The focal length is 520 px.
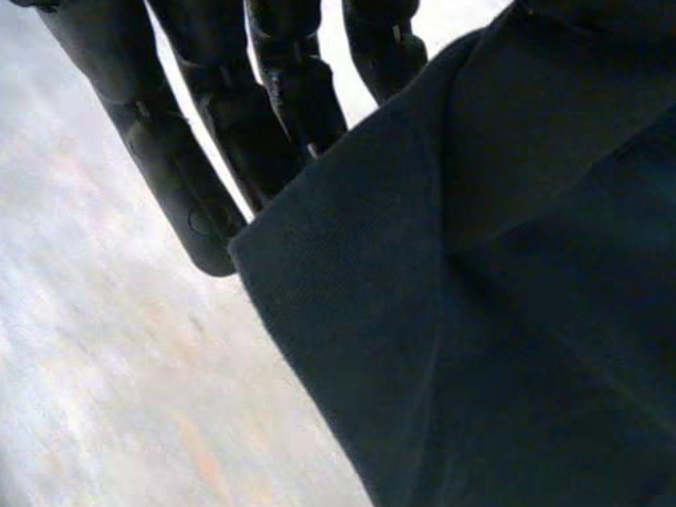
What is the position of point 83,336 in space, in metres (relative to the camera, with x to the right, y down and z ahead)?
(-0.331, 0.108, 0.687)

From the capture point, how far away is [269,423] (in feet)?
1.954

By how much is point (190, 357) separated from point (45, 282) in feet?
0.827

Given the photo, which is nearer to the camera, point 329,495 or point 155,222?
point 329,495

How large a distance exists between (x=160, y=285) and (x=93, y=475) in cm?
23.9

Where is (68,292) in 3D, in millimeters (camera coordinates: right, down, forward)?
(-365, 53, 719)

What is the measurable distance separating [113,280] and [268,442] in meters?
0.312

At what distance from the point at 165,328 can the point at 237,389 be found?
130mm

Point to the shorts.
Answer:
[571,316]

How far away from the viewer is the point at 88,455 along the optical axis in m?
0.618

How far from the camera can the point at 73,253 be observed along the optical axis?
74.2 cm

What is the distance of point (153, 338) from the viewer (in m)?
0.668

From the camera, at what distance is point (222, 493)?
0.572 metres

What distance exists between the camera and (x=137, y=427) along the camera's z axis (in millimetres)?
622

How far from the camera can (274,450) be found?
582 millimetres

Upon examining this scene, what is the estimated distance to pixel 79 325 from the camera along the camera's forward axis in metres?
0.695

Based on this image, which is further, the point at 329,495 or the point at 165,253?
the point at 165,253
